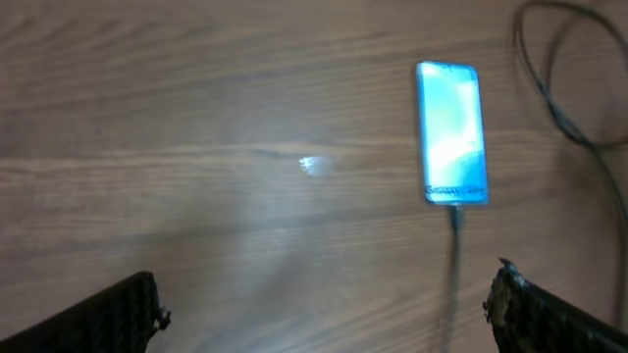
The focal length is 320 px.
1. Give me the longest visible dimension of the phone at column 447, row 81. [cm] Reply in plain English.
The object referred to as the phone at column 447, row 81 is roughly 15.9 centimetres long.
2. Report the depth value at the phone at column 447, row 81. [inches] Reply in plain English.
Along the camera's viewing axis, the phone at column 447, row 81 is 14.0 inches out.
